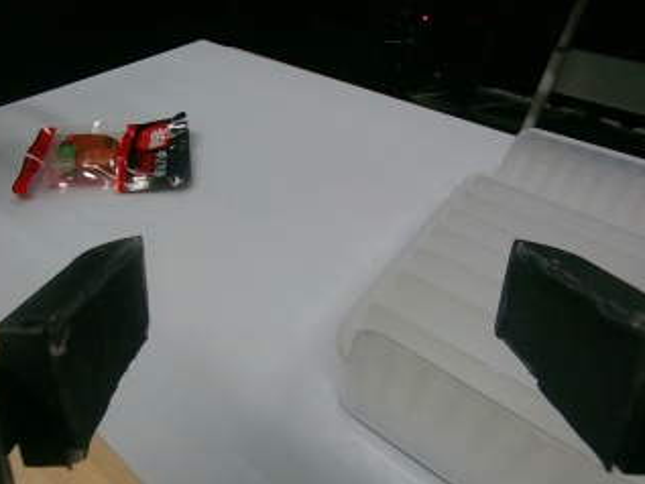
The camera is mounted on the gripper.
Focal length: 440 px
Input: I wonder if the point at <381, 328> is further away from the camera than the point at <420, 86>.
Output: nope
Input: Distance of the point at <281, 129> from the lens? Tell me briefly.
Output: Estimated at 0.503 metres.
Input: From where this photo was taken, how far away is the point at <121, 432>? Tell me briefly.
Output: Around 0.232 metres.
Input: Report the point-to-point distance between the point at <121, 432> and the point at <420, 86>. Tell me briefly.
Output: Around 2.195 metres.
